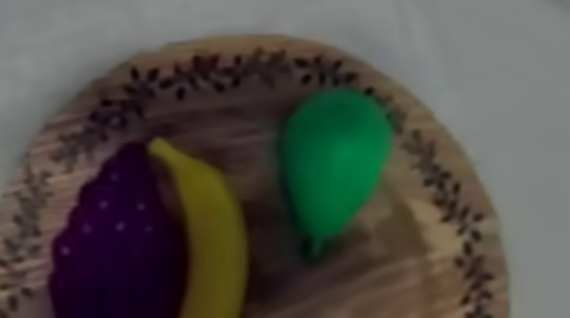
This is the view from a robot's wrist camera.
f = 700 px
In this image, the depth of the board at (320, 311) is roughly 0.390 m.
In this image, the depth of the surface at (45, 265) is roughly 0.361 m.
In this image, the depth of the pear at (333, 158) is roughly 0.346 m.
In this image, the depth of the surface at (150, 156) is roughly 0.370 m.
